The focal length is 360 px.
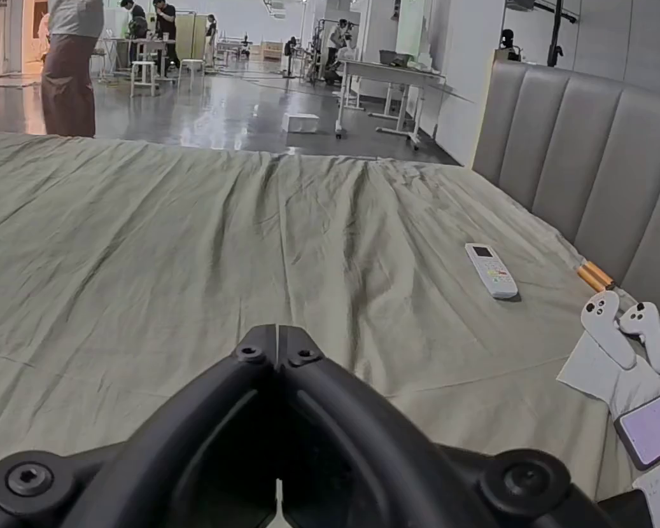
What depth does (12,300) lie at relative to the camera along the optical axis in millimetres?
318

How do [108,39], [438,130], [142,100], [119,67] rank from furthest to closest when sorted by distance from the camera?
[119,67], [108,39], [142,100], [438,130]

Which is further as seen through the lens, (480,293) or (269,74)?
(269,74)

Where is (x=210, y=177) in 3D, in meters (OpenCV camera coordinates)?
(-0.256, -0.181, 0.731)

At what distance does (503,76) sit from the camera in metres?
0.854

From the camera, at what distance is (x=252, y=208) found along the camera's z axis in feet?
2.100

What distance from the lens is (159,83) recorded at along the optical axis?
14.964ft

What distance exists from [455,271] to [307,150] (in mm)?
2385

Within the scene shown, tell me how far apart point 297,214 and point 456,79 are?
2.932 m

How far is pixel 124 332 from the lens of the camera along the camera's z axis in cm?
34.5

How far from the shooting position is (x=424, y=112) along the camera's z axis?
3668 millimetres

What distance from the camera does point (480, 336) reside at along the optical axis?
440 mm

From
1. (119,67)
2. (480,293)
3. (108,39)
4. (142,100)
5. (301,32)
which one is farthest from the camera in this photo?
(301,32)

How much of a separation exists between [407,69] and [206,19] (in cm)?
471.0

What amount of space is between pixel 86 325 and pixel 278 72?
6.867 meters

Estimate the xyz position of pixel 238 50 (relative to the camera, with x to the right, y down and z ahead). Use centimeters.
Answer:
(-167.2, -398.2, 580.1)

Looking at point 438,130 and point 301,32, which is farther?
point 301,32

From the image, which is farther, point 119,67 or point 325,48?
point 325,48

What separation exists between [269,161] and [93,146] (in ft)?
1.606

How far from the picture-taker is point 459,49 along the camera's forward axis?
8.976 feet

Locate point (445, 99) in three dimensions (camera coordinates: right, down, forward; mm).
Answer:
(1152, -1500, 3101)

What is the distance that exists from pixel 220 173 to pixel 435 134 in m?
3.103

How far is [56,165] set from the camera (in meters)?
0.646
